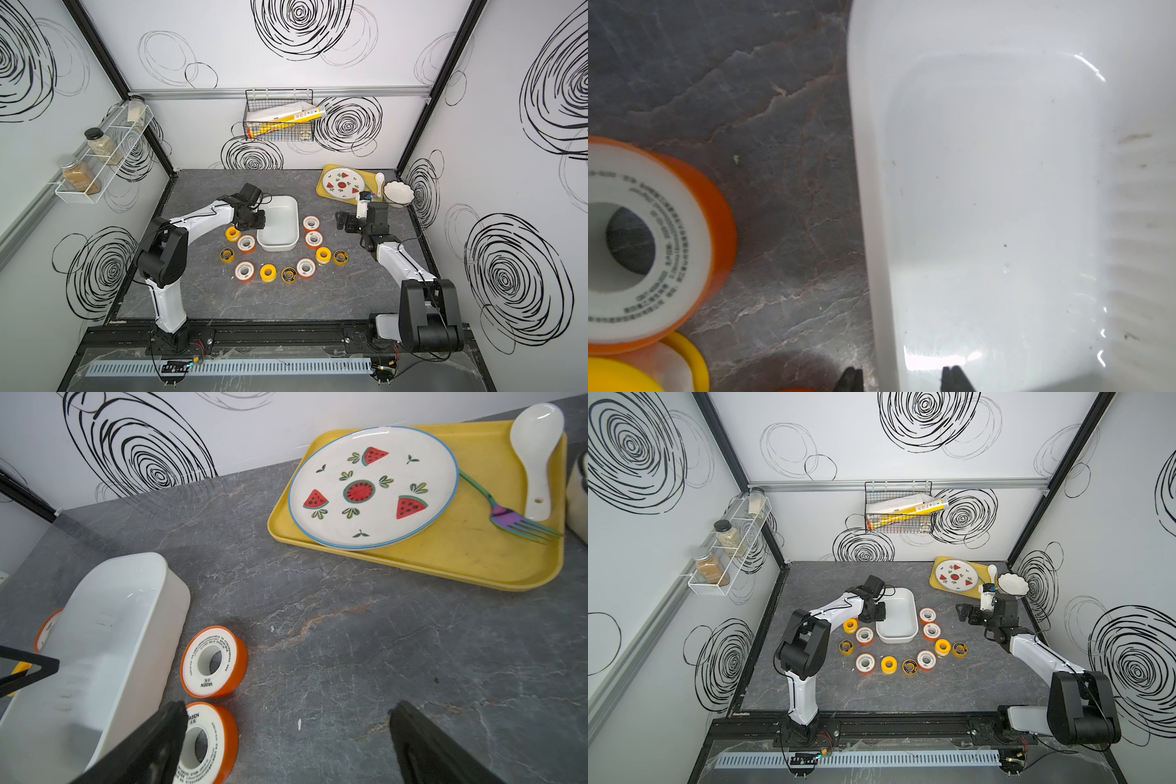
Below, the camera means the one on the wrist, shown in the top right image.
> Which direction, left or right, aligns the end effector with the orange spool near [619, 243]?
Left.
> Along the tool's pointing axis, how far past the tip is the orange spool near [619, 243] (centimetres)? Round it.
4 centimetres.
